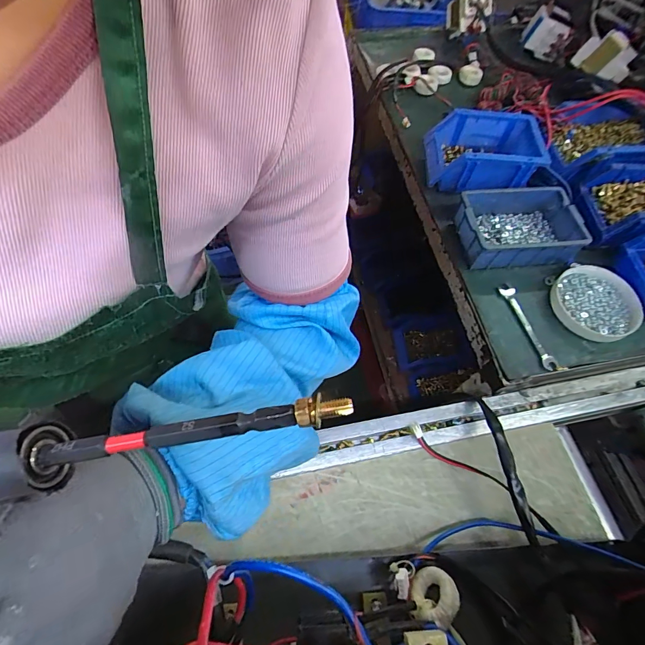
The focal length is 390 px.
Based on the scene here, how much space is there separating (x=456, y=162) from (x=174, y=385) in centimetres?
48.8

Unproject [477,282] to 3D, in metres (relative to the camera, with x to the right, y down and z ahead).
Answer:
(0.210, -0.054, 0.521)

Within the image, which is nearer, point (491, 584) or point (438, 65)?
point (491, 584)

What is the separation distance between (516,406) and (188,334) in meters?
0.39

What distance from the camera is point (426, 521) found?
396 millimetres

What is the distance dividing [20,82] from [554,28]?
0.89 metres

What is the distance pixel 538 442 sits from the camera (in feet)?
1.48

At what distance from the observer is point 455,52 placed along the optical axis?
738 mm

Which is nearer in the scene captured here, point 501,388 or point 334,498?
point 334,498

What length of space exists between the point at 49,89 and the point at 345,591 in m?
0.42

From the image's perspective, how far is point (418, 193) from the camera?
0.59 m

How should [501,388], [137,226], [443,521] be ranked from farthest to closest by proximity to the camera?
[501,388], [443,521], [137,226]

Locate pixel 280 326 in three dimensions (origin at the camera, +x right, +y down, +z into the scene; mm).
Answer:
(-32, 3, 298)

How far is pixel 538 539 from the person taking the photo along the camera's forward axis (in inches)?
14.39

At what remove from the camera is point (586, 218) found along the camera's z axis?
51.8 cm

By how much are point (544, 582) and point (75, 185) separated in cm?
46.3

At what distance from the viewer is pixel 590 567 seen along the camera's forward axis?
0.34 meters

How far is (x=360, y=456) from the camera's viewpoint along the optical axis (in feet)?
1.38

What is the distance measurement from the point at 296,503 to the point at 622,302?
0.49 m

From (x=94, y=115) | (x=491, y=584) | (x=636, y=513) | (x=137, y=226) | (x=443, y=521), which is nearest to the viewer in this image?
(x=94, y=115)

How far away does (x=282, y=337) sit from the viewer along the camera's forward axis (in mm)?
297

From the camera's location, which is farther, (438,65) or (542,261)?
(438,65)

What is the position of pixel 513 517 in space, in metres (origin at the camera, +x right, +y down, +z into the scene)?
(0.196, 0.199, 0.395)
